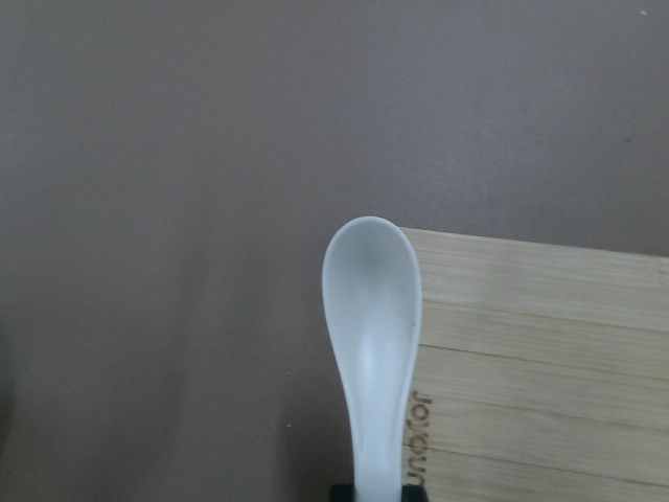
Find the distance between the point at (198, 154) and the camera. Roughly 11.9 in
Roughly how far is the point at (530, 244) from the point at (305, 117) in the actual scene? Roughly 6.3 in
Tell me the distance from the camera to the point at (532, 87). Roughly 12.6 in
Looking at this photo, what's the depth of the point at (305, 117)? Roughly 12.3 in
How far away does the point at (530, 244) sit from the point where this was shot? Roughly 9.9 in
